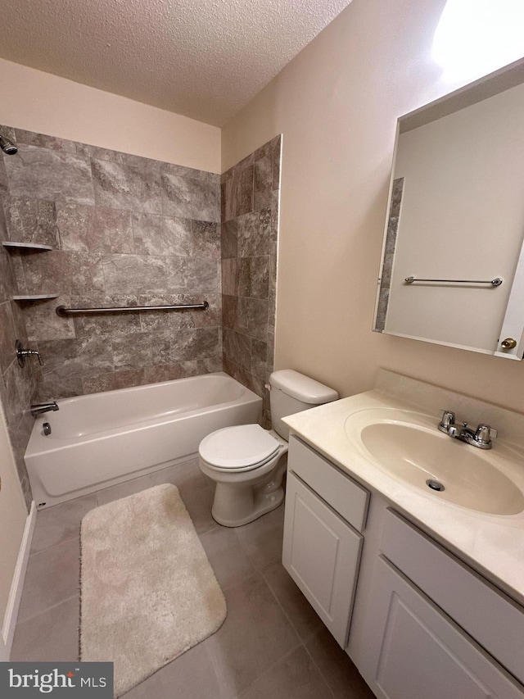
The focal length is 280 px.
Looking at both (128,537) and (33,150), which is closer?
(128,537)

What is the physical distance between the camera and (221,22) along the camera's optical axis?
51.2 inches

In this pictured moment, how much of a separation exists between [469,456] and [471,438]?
0.18ft

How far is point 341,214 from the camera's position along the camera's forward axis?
1.35 m

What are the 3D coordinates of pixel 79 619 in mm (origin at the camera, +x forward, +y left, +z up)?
(1105, 728, -1071)

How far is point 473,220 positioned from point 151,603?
6.19 feet

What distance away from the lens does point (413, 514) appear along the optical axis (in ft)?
2.01

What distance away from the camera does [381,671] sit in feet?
2.51

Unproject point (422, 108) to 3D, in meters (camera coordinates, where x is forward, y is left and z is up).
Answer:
(0.96, -0.55, 0.83)

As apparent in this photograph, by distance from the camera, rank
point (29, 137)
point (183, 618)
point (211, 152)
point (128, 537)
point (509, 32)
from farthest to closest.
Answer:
point (211, 152), point (29, 137), point (128, 537), point (183, 618), point (509, 32)

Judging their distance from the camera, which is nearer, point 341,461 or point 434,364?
point 341,461

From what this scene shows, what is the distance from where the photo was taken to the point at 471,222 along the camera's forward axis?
0.90 meters

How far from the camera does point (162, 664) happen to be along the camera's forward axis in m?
0.98

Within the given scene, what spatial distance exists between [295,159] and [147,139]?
124 centimetres

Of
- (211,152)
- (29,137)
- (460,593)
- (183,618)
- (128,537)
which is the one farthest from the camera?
(211,152)

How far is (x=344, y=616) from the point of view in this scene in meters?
0.87

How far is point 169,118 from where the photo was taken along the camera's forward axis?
2.10m

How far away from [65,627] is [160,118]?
296 cm

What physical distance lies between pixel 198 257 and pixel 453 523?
7.82ft

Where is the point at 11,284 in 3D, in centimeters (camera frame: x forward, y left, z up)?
(173, 156, 40)

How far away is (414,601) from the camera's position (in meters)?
0.65

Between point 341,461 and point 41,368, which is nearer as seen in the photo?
point 341,461

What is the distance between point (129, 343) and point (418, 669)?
91.9 inches
